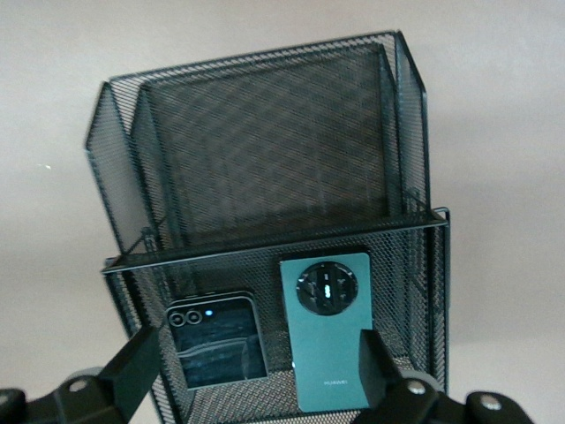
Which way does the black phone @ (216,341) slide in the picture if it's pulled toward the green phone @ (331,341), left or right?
right
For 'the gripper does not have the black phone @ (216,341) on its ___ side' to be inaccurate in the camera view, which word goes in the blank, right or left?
left
